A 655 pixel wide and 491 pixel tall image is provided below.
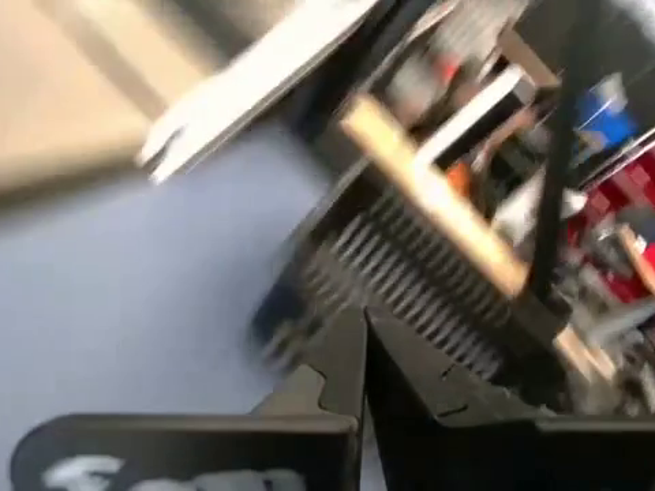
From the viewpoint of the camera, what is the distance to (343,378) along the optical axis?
6.8cm

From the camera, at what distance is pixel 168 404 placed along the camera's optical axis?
14.9cm

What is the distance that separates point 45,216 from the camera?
0.164 metres

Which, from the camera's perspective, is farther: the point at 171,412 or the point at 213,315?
the point at 213,315

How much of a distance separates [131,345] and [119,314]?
0.013 meters

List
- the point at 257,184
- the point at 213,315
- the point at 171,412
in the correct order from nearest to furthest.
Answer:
the point at 171,412 < the point at 213,315 < the point at 257,184

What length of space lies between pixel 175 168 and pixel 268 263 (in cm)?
6.8

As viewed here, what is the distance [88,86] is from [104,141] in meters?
0.042

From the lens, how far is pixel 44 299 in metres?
0.144

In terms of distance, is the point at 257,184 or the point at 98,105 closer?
the point at 98,105

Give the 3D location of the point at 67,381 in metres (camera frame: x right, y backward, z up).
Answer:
(-0.080, -0.133, -0.042)

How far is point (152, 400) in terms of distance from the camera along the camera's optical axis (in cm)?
14.6

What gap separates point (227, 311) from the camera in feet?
0.629

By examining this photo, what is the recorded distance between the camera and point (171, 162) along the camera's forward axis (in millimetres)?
222

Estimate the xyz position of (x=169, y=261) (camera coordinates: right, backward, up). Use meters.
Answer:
(-0.068, -0.189, -0.007)

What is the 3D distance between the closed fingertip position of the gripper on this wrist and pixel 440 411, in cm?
5.1

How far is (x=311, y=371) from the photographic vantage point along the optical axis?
70 millimetres

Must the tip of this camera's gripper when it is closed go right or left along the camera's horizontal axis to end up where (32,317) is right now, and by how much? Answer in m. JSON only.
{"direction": "left", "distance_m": 0.103}

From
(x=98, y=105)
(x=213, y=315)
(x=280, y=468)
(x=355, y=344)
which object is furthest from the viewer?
(x=98, y=105)

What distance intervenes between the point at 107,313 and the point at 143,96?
145 mm

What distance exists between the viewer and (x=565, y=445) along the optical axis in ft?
0.115

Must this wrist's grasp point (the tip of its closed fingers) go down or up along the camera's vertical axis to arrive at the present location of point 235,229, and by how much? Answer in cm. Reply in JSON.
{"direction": "up", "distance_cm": 2.7}

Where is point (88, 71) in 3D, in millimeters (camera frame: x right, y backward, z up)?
(-129, -233, 93)

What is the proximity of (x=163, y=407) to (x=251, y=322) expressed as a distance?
58 mm

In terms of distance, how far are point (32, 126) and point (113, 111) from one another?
46 mm

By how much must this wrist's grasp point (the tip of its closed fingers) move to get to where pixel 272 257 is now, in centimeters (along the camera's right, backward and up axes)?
(-3.8, -12.6, 1.3)
